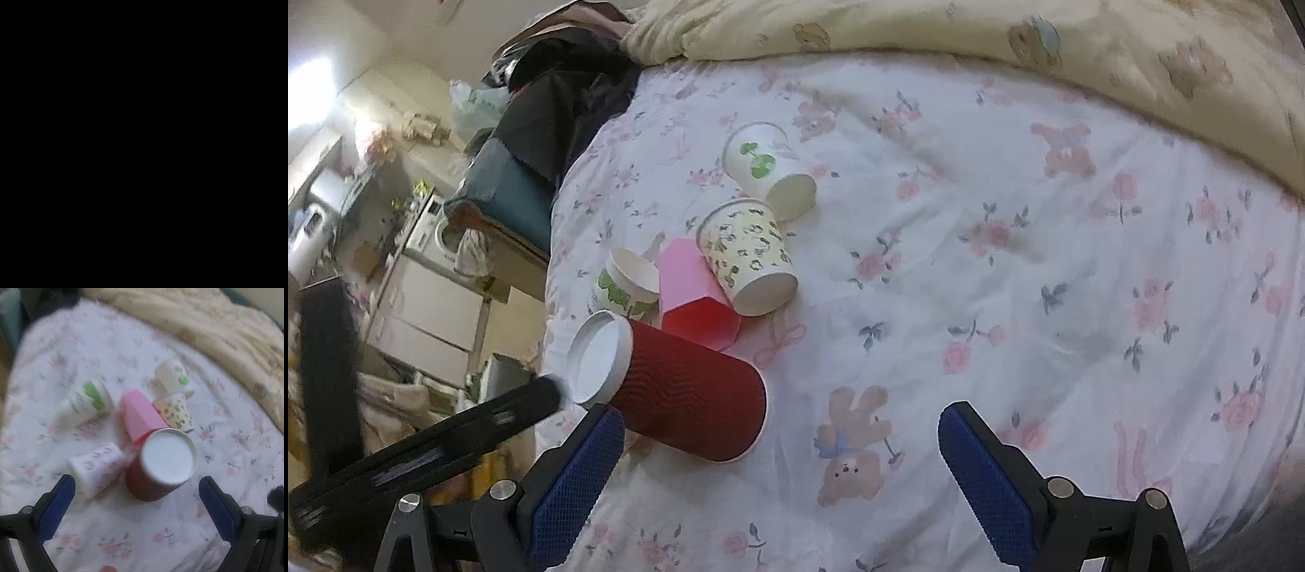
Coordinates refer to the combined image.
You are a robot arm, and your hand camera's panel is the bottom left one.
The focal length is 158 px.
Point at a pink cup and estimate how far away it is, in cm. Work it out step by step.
Position in the image: (140, 417)
Endpoints: (125, 426), (153, 406)
Size in pixels = √((153 − 125)² + (426 − 406)²) = 34 px
True size ≈ 5.7 cm
Distance from the camera = focal length × true size / size in pixels = 158 × 5.7 / 34 = 26.5 cm
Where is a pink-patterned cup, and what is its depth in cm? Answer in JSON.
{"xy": [97, 468], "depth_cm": 19.8}
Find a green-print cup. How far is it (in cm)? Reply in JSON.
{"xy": [87, 404], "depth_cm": 24.4}
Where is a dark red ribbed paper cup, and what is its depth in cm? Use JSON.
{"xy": [156, 471], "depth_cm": 14.1}
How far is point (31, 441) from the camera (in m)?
0.246
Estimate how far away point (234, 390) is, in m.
0.372
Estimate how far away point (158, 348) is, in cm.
42.3
